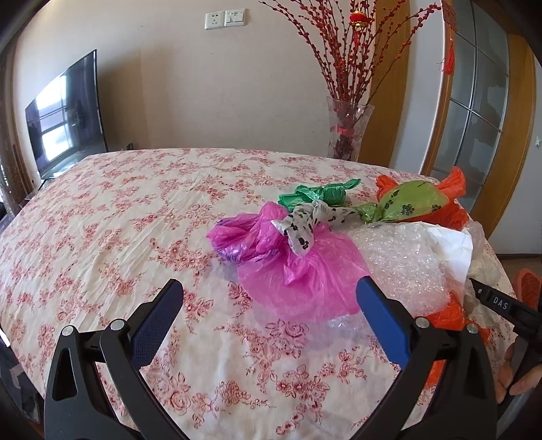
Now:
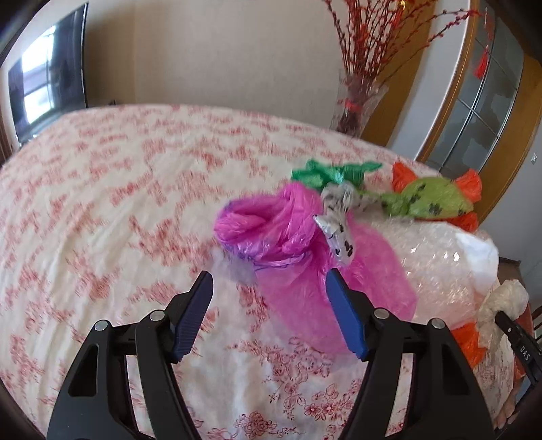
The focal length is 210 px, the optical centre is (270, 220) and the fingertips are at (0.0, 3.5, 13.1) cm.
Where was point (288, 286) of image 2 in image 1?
[257, 272]
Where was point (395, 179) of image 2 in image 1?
[379, 191]
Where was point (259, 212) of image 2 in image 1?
[241, 225]
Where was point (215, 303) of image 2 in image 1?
[210, 297]
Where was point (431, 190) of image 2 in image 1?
[404, 193]
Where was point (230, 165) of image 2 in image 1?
[230, 196]
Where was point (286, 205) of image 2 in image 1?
[259, 218]
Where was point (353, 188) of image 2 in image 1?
[325, 203]
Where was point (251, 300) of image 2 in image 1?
[238, 294]
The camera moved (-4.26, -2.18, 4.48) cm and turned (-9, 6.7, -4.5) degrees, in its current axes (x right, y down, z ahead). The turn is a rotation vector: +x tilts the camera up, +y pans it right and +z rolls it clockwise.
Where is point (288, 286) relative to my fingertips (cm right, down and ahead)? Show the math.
Match in image 1: (257, 272)
Lens distortion: small
With the camera's turn undone = (257, 272) rotated by (9, -6.7, 4.5) degrees = (230, 236)
Parallax in x = 230 − 288 = -58 px
Pixels from centre = 230 − 270 = -40 px
Depth = (focal length × move right − pixels from centre × move ahead) / parallax = (210 × (-4.26) − (-40) × 4.48) / (-58) = (-894.6 − (-179.2)) / (-58) = -715.4 / (-58) = 12.3 cm
Right of the camera ≈ 1.1 cm
Down from the camera ≈ 4.1 cm
From the fingertips = (right, down, depth) − fingertips = (1.1, 4.1, 12.3) − (0.0, 3.5, 13.1) = (1.1, 0.6, -0.8) cm
Would closing now pinch that exact spot? yes
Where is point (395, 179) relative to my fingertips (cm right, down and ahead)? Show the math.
Match in image 1: (379, 191)
Lens distortion: too large to triangulate
Estimated depth ≈ 26.7 cm
Right of the camera ≈ 18.7 cm
Down from the camera ≈ -6.0 cm
From the fingertips = (right, down, depth) − fingertips = (18.7, -6.0, 26.7) − (0.0, 3.5, 13.1) = (18.7, -9.5, 13.6) cm
Would closing now pinch that exact spot? no
